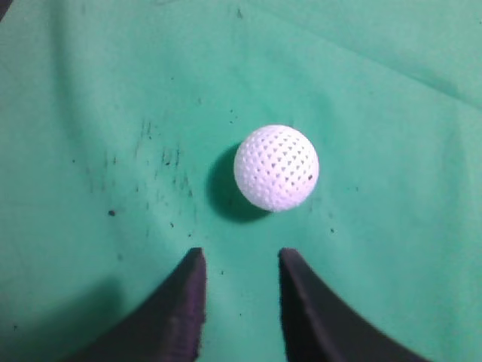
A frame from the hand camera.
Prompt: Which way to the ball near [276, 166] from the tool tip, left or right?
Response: My answer: right.

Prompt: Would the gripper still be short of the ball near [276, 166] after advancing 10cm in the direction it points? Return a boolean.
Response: False

